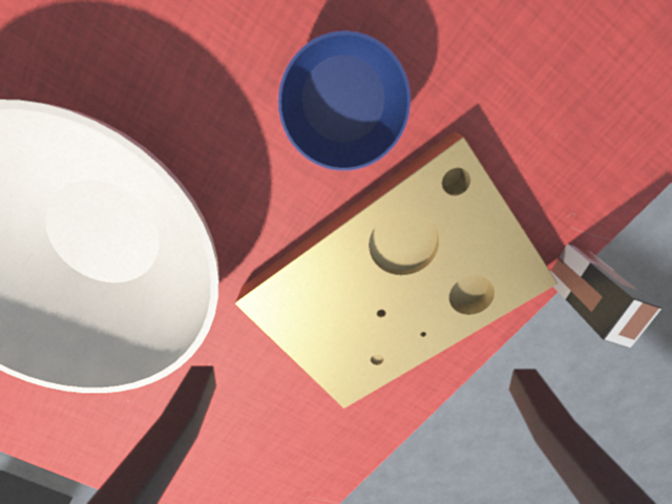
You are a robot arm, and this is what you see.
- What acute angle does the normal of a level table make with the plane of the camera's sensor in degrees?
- 65°
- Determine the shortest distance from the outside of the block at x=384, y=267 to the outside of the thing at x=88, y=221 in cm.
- 3 centimetres
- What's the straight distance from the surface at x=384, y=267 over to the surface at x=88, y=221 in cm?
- 23 centimetres
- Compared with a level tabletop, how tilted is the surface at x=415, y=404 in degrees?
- 0°
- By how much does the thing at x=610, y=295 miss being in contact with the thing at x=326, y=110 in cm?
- 17 centimetres
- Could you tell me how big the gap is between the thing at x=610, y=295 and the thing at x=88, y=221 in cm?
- 25 centimetres
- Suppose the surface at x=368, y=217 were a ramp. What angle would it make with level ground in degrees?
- 0°
